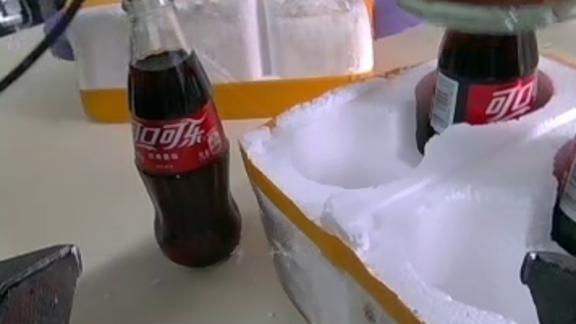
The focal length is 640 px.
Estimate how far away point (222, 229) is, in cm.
38.8
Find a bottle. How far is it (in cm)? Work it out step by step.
Position in the image: (177, 125)
Edges: (133, 124), (216, 111)
Size in the image = √((216 − 133)² + (124 − 111)²) = 84 px
Actual size ≈ 4.5 cm
Distance = focal length × actual size / size in the image = 640 × 4.5 / 84 = 34.3 cm
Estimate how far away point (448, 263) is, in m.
0.255
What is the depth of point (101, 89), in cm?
54.5
